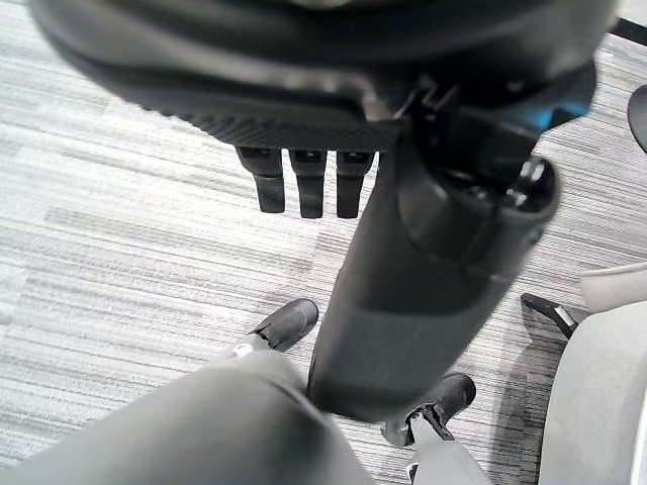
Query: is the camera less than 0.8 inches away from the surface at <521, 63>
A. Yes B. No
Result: B. No
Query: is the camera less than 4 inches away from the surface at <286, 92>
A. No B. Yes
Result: B. Yes
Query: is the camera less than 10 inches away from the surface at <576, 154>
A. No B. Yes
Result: A. No
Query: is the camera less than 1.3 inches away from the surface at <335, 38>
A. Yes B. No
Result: B. No
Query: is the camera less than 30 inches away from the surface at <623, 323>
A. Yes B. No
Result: A. Yes
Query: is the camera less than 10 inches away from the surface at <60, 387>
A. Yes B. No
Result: B. No
